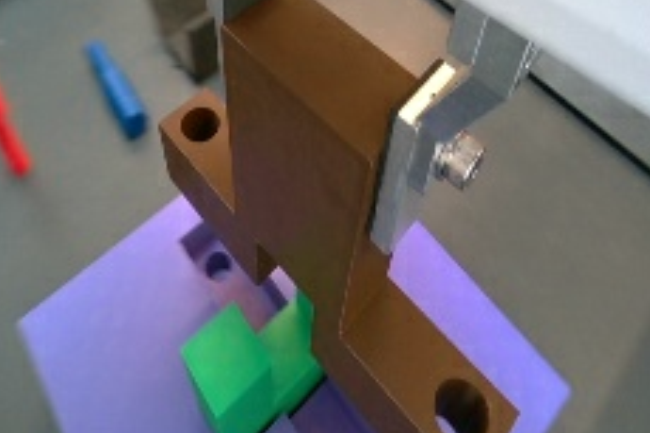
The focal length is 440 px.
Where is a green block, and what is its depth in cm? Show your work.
Location: (230, 369)
Edges: (206, 325), (259, 431)
Apparent size = sqrt((259 - 206)^2 + (431 - 325)^2) = 119 px
Actual size ≈ 5.7 cm
Depth = focal length * actual size / apparent size = 440 * 5.7 / 119 = 21.1 cm
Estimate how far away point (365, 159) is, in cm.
11.8
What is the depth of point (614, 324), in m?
0.325
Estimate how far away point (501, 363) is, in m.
0.255
